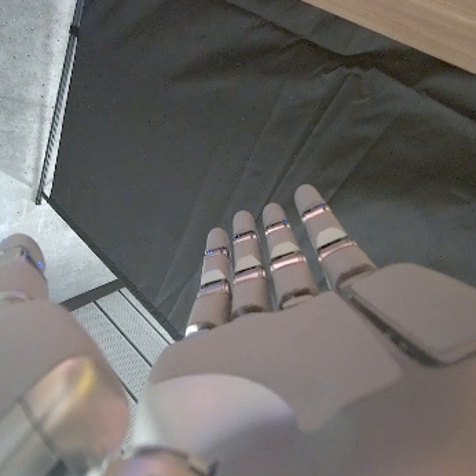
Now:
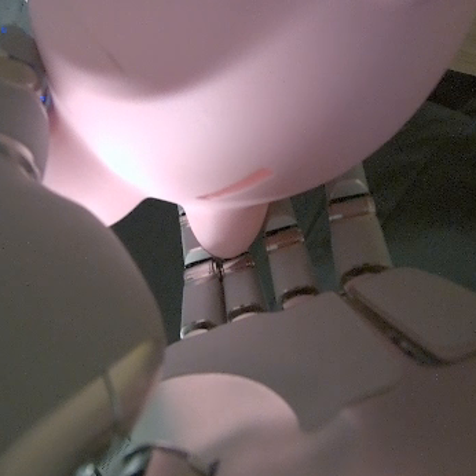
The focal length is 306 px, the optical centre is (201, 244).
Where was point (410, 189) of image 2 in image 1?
[362, 161]
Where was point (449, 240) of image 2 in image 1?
[389, 211]
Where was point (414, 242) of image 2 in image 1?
[360, 212]
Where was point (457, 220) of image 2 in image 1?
[397, 194]
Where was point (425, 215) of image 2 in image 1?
[372, 187]
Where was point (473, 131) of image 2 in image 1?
[422, 110]
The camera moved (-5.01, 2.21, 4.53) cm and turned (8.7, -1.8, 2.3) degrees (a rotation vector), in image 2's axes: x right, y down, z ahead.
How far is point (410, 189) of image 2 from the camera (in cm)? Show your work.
In image 1: (362, 161)
Lens distortion: small, but non-square pixels can throw off triangulation
Depth: about 53.5 cm
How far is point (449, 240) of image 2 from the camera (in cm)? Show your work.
In image 1: (389, 211)
Lens distortion: small
Corrected for the turn = (389, 211) rotated by (-8.7, 1.8, -2.3) degrees = (401, 250)
Disparity in x = 401 - 449 = -48 px
Pixels from centre = 401 - 201 = 200 px
Depth = (focal length * move right - pixels from centre * move ahead) / disparity = (306 * (-5.01) - 200 * 4.53) / (-48) = (-1533.06 - 906) / (-48) = -2439.06 / (-48) = 50.8 cm
